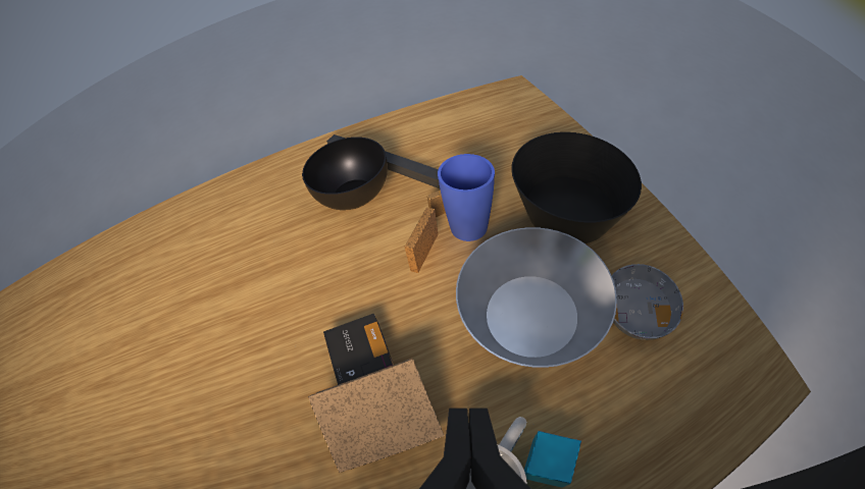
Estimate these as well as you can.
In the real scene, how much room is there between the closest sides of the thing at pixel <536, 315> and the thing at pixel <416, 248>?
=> 62mm
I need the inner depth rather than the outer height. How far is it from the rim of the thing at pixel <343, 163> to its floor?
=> 56mm
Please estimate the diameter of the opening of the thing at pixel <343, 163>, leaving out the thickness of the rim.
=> 112mm
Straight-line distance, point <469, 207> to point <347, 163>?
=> 233mm
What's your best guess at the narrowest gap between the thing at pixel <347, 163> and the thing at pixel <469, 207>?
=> 88mm
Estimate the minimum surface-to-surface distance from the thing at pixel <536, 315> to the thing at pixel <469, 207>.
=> 38mm
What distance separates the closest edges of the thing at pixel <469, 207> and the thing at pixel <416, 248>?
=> 11mm
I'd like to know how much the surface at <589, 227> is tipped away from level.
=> 72°
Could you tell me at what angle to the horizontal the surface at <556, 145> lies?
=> 71°
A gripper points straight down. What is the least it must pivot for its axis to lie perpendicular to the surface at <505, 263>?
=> 59°
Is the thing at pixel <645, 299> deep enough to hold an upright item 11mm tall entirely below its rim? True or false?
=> true
